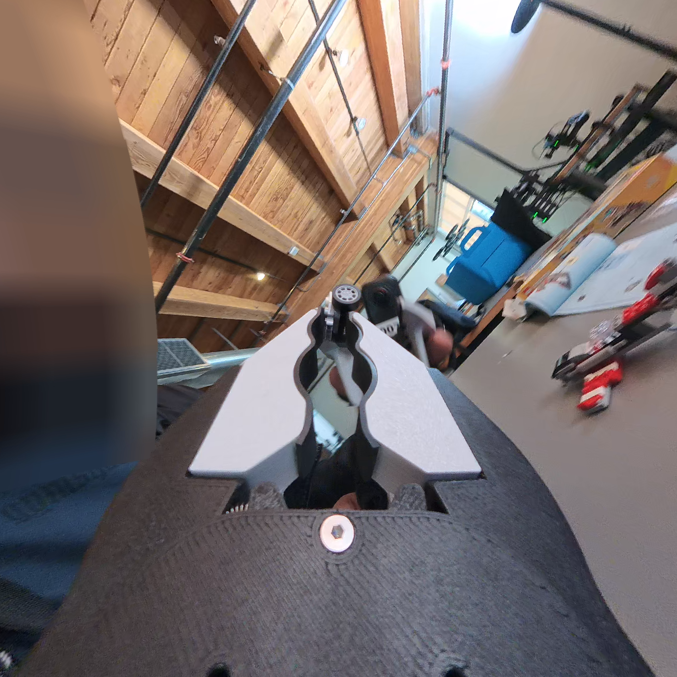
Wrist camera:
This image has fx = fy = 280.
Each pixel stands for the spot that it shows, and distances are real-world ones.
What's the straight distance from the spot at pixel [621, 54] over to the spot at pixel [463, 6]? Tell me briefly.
About 150 cm apart.
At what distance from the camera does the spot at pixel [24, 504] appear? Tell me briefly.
It's 18 cm away.
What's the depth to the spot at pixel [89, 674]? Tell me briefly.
The camera is 4 cm from the spot at pixel [89, 674].
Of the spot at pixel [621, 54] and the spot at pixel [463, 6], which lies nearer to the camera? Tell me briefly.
Should be the spot at pixel [621, 54].
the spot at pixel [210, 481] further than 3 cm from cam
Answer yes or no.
Yes
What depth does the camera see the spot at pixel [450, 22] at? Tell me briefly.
It's roughly 275 cm from the lens.
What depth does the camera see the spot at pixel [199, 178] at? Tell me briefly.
Roughly 240 cm from the viewpoint.
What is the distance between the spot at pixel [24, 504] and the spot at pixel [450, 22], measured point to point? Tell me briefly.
Around 427 cm.
